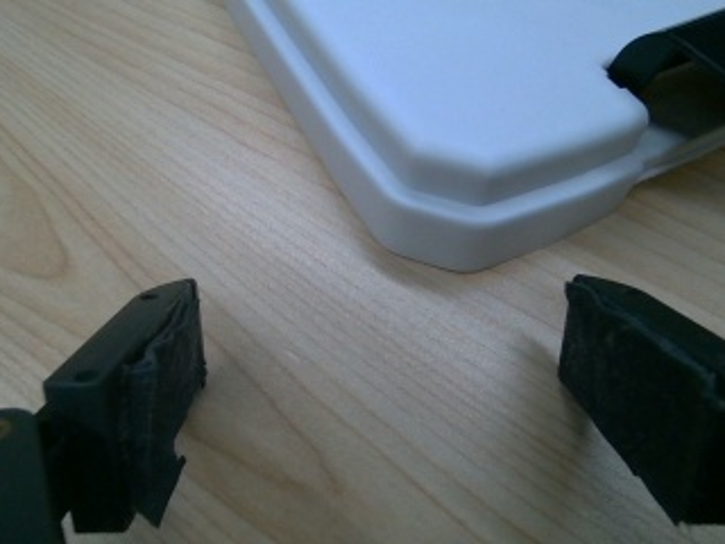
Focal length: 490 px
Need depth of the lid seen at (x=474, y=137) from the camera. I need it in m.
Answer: 0.099 metres
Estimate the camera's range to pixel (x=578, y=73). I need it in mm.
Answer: 109 millimetres
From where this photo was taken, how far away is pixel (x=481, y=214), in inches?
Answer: 4.0 inches
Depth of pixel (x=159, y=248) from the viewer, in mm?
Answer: 118 millimetres
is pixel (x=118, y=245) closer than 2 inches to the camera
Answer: no
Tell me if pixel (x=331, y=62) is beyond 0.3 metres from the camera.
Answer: no
